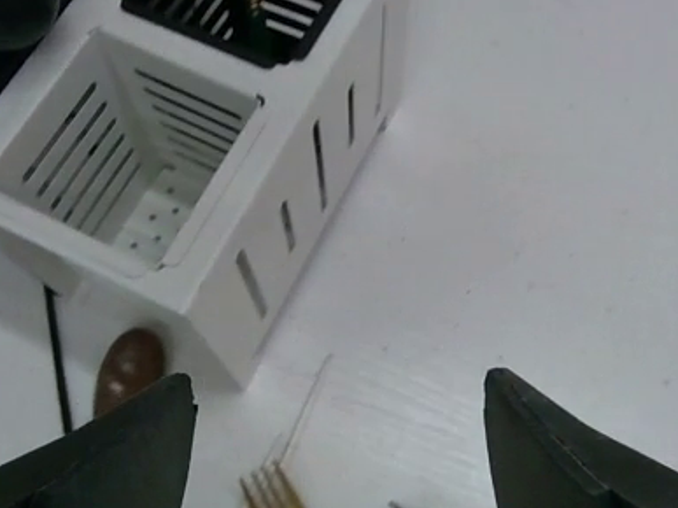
For this image, determine the depth of the surface at (409, 340).
The camera is separated from the surface at (409, 340) by 0.358 m.
Please verify whether the lens is less than 0.69 m from the surface at (584, 105). (yes/no)
yes
Along the viewing direction, how far away is the surface at (668, 284)?
The distance from the camera to the surface at (668, 284) is 0.369 m.
